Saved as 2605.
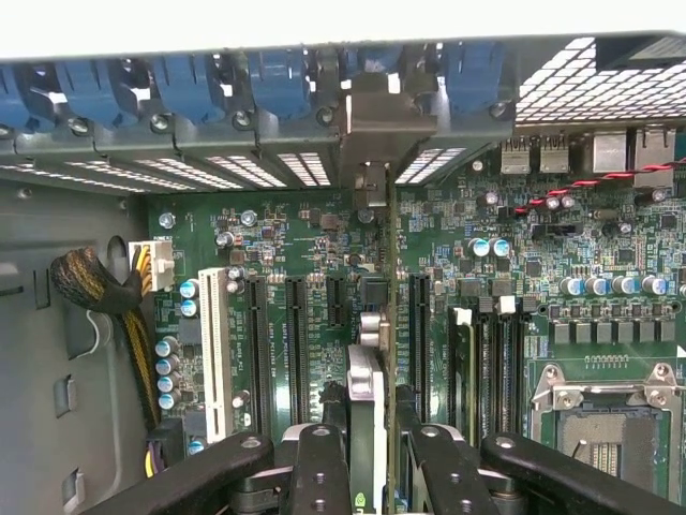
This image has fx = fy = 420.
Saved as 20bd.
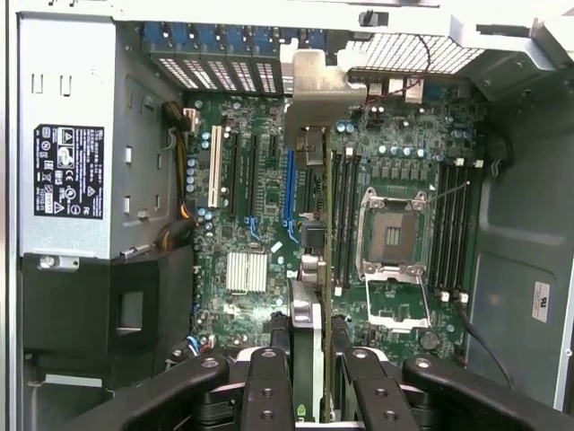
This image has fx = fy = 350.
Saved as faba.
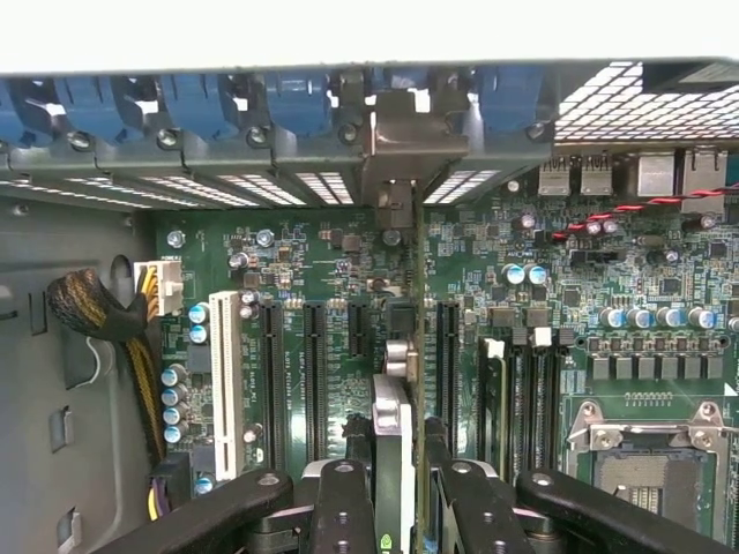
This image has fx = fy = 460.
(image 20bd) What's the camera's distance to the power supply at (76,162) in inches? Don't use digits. Ten inches.
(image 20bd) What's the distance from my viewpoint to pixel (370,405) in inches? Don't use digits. Three inches.
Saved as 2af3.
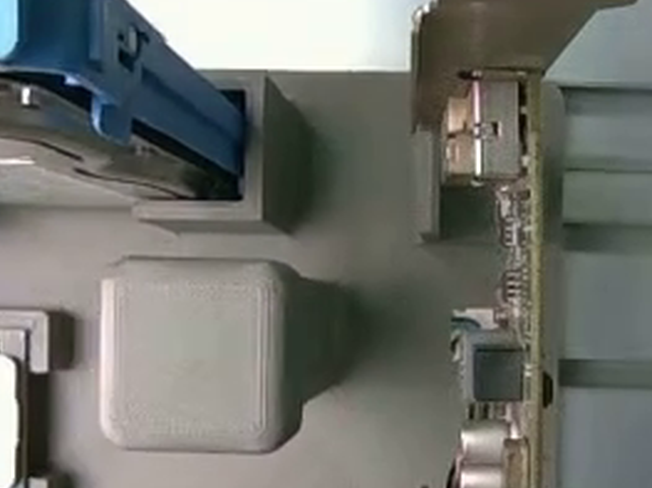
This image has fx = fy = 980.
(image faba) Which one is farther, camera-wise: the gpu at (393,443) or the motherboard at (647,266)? The motherboard.
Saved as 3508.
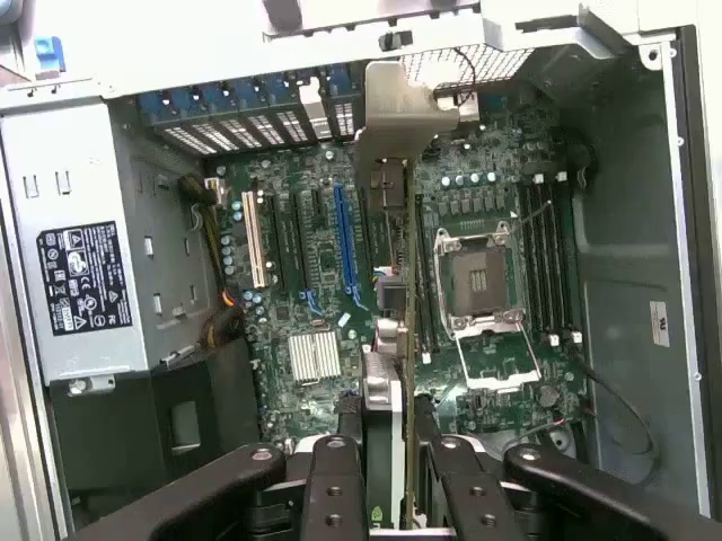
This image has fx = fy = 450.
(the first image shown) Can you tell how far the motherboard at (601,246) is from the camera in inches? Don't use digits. Eight inches.
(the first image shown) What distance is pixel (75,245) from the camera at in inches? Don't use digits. Seven inches.
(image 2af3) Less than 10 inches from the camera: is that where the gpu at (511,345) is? Yes.
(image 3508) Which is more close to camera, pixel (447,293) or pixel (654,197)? Pixel (654,197).
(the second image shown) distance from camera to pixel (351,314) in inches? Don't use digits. Sixteen inches.
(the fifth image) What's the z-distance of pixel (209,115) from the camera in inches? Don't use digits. Twelve inches.
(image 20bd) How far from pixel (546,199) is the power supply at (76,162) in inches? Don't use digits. Fourteen inches.
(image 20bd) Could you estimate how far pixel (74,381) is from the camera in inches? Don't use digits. Eleven inches.
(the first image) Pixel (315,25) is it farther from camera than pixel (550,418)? No.
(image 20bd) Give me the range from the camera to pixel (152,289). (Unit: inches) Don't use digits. Eleven inches.
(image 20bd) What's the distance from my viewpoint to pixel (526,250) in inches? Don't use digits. Twelve inches.
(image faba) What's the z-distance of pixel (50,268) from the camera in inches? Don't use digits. Six inches.
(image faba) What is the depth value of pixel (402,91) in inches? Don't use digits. Four inches.
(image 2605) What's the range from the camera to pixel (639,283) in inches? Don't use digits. Eight inches.
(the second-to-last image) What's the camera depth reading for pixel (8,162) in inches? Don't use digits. Eight inches.
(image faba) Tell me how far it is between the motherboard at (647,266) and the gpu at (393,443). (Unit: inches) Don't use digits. Six inches.
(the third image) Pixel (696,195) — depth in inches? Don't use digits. Six inches.
